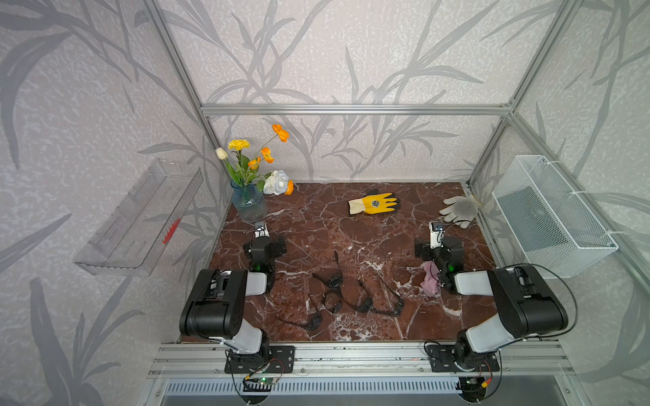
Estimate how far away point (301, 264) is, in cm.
95.8
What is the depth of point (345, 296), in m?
0.88
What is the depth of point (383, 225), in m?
1.07
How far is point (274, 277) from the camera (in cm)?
75.3
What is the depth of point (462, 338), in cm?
67.7
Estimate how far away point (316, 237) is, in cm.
103.2
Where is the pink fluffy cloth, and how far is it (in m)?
(431, 284), 0.848 m
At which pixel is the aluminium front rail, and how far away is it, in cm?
(404, 360), 76.1 cm
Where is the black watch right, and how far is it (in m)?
(397, 311), 0.803 m
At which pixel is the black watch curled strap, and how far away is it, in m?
(333, 300), 0.868 m
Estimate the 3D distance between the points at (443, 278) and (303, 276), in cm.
48.7
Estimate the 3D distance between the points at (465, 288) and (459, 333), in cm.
14.2
